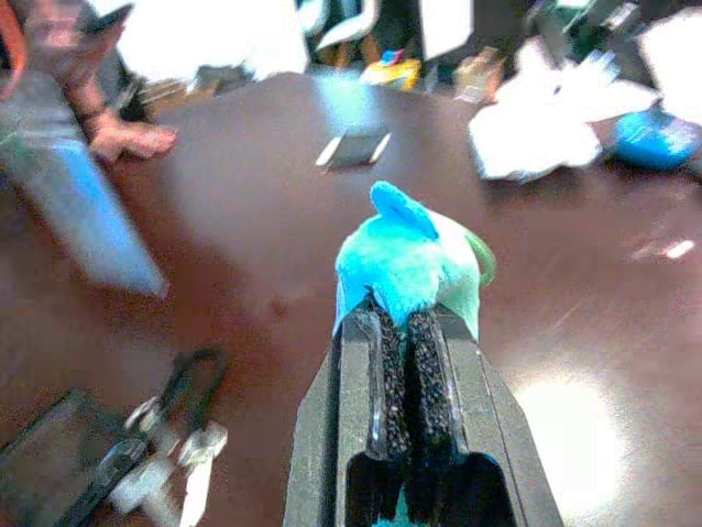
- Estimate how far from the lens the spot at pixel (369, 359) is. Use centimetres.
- 7.7 cm
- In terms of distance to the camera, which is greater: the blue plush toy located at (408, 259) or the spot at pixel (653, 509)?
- the spot at pixel (653, 509)
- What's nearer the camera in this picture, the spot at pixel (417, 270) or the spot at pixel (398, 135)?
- the spot at pixel (417, 270)
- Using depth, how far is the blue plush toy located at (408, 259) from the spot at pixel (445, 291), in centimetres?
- 1.1 cm
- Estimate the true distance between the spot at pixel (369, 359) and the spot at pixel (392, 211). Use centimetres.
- 4.7 cm
